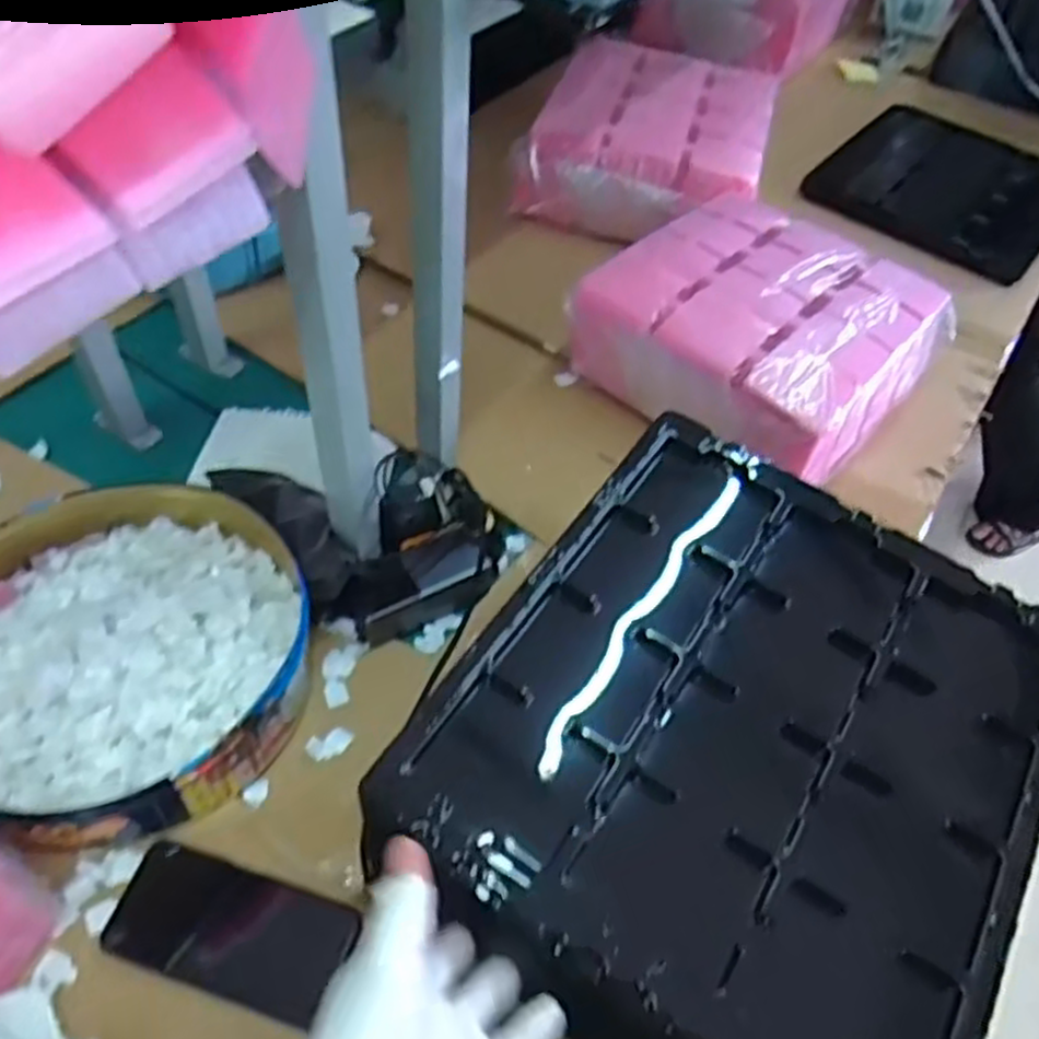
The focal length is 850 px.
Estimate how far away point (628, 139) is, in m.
1.122
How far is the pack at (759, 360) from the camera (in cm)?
94.6
